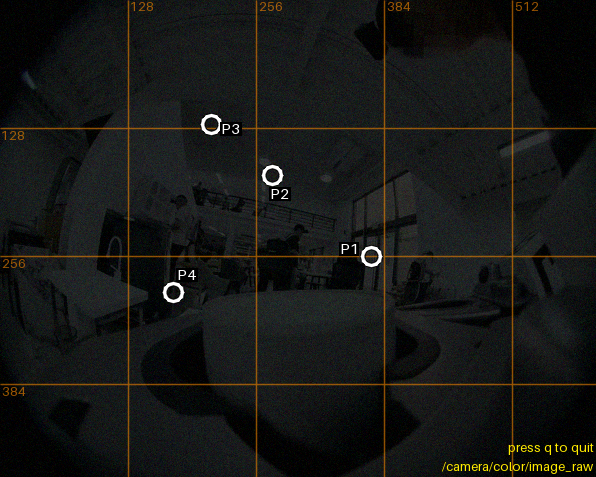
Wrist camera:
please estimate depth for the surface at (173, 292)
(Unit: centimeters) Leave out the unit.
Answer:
128
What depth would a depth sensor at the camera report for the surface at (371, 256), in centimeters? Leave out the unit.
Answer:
506
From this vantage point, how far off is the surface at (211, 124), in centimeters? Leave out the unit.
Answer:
430
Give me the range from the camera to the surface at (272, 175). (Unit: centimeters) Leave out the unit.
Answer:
660
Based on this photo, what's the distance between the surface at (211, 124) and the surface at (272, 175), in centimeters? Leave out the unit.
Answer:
361
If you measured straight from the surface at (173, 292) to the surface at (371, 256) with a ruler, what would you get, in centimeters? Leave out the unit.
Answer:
567
